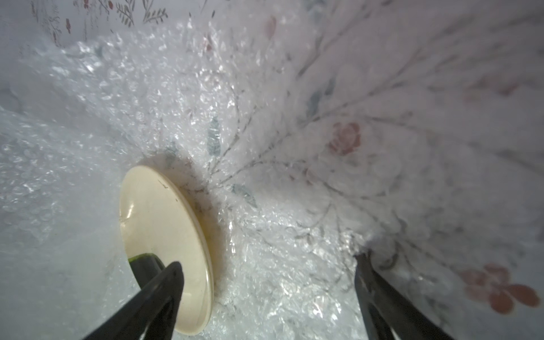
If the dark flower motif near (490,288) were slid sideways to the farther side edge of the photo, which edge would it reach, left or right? left
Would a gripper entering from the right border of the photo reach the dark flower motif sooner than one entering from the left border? yes
